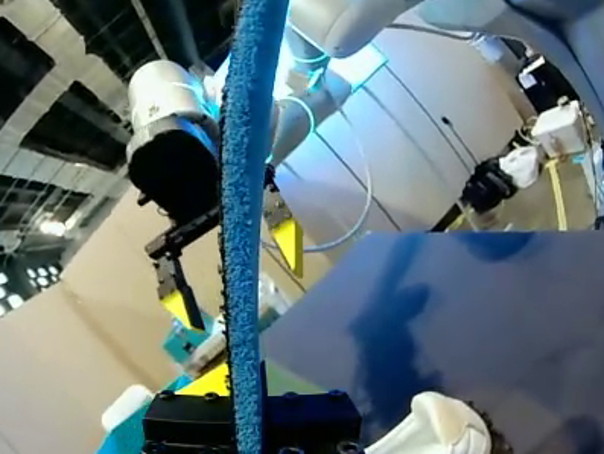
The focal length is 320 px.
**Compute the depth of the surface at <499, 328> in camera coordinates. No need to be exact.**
33 centimetres

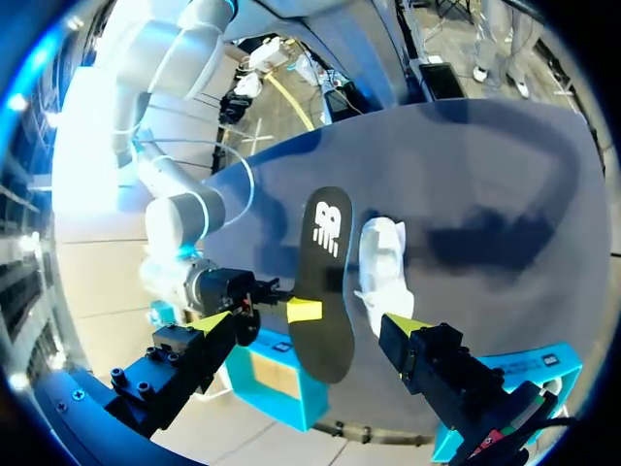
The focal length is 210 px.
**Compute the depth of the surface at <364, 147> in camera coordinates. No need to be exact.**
48 centimetres

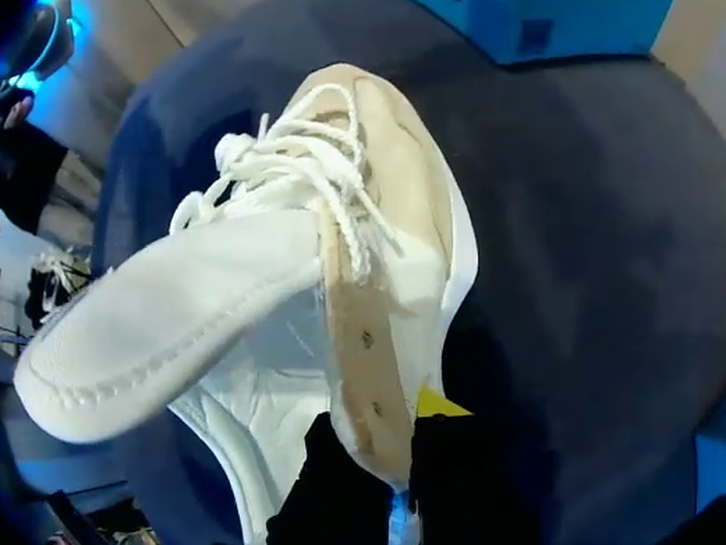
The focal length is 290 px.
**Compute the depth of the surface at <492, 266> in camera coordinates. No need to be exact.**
18 centimetres

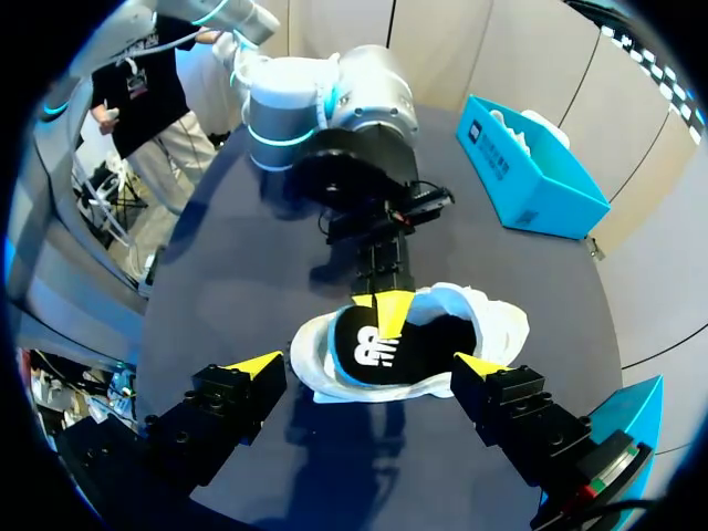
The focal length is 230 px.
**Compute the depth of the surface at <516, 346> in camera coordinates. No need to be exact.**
23 centimetres

